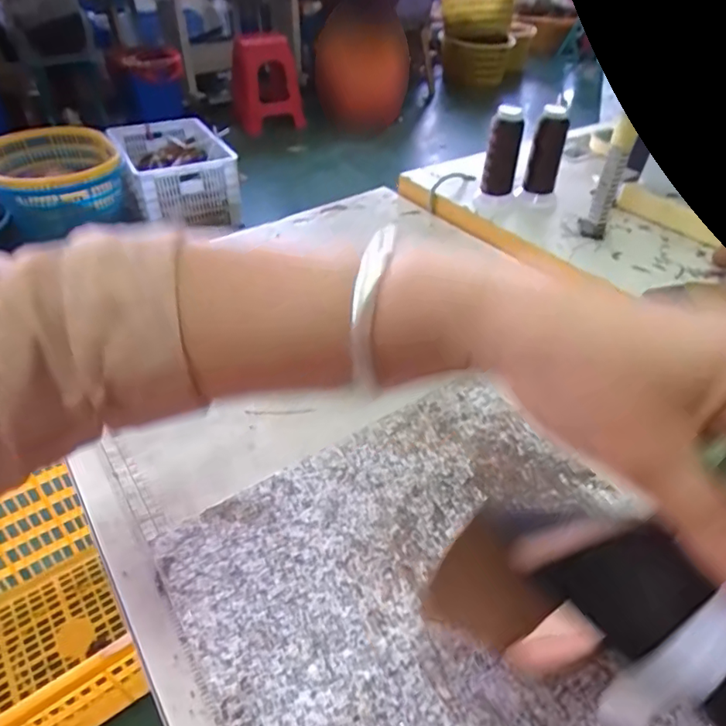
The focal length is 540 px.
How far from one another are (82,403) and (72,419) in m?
0.010

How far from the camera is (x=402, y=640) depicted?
12.58 inches

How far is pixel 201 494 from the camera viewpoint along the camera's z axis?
428 mm

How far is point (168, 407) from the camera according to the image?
234mm

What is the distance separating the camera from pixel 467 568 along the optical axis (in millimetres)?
241

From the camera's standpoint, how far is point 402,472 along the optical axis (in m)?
0.412

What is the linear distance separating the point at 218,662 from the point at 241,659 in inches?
0.52

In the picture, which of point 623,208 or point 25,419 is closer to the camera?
point 25,419

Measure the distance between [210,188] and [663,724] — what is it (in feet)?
7.800

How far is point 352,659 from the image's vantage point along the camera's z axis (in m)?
0.313

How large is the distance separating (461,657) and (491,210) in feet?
1.997

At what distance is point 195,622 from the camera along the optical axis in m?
0.329

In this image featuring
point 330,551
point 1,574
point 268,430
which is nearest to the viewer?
point 330,551

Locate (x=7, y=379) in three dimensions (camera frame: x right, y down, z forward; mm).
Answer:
(-133, 6, 202)

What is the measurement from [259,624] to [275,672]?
30mm

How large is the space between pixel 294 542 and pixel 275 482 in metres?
0.054

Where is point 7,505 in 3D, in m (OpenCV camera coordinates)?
(-0.674, 0.269, 1.024)

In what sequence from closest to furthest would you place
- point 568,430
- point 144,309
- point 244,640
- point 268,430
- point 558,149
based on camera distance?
point 568,430
point 144,309
point 244,640
point 268,430
point 558,149

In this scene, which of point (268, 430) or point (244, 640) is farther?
point (268, 430)

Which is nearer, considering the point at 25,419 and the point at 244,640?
the point at 25,419

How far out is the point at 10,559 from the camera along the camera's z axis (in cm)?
105.9

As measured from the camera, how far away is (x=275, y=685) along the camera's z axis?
30.2cm

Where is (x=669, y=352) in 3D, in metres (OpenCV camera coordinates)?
(0.083, -0.003, 0.146)
